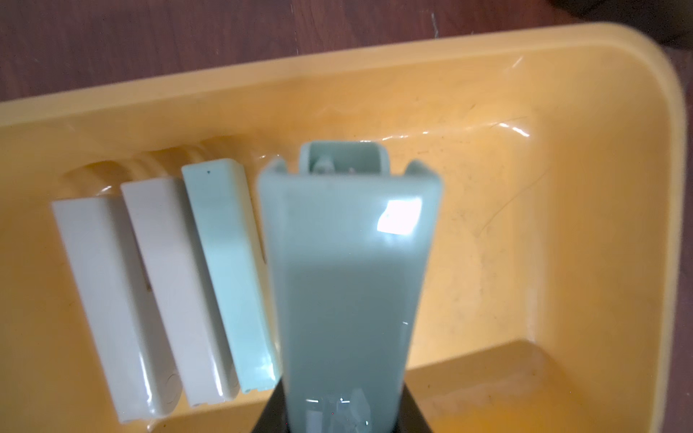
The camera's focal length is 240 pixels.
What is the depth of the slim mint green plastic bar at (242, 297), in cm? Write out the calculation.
Real size ≈ 13.7 cm
Edges: (210, 161), (264, 389)
Apparent size = sqrt((264 - 210)^2 + (389 - 161)^2) = 234 px
Distance from the camera = focal length * real size / apparent size = 240 * 13.7 / 234 = 14.1 cm
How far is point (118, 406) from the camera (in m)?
0.153
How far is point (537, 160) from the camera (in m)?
0.177
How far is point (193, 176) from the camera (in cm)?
13.4
